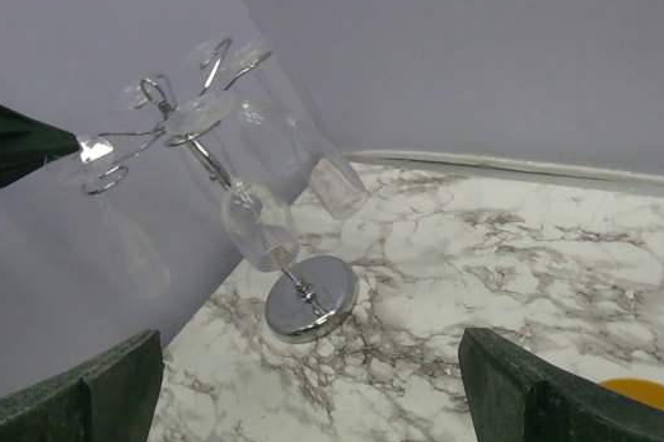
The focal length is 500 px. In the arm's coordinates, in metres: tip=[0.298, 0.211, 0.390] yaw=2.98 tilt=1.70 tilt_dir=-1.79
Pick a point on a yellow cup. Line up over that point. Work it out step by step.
Yellow cup: pixel (655, 394)
Spot straight below the gripper: below the picture
Gap right in the picture ≈ 0.122 m
Gap up in the picture ≈ 0.067 m
Picture right, in the arm's axes = (cos(yaw), sin(yaw)) = (cos(2.98), sin(2.98)) = (-0.987, 0.161)
Picture up, in the arm's axes = (-sin(yaw), cos(yaw)) = (-0.161, -0.987)
Move = gap right × picture right + gap up × picture up = 0.122 × (-0.987, 0.161) + 0.067 × (-0.161, -0.987) = (-0.131, -0.046) m
Goal = tip + move = (0.298, 0.211) + (-0.131, -0.046) = (0.167, 0.165) m
Length of the move = √((-0.131)² + (-0.046)²) = 0.139 m
Already lined up (within 0.02 m)? 0.139 ≥ 0.02, so no
